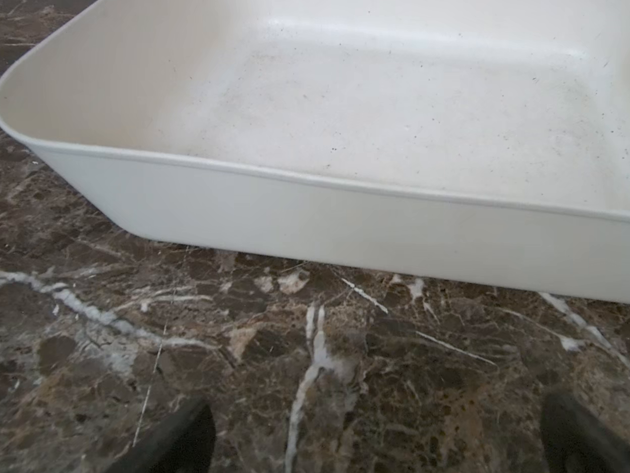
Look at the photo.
The spot at (x=213, y=82): less than 10 cm from camera? Answer: No
How far is the spot at (x=529, y=233) away from the spot at (x=317, y=228)? No need to be exact. Answer: Approx. 9 cm
Note to self: check how much farther the spot at (x=46, y=279) is from the camera than the spot at (x=317, y=228). No need to be exact. Answer: Approx. 6 cm
what is distance of the spot at (x=531, y=262) to the camera
No need to be exact. Answer: Approx. 13 cm
Need depth of the spot at (x=340, y=185) from the camera. No need to be exact. Answer: Approx. 12 cm
Is the distance from the camera to the spot at (x=151, y=372) smaller than the distance from the camera to the spot at (x=529, y=233)? Answer: No
How much distance lies between the spot at (x=151, y=372) and the spot at (x=213, y=82), point to point? No need to be exact. Answer: Approx. 21 cm
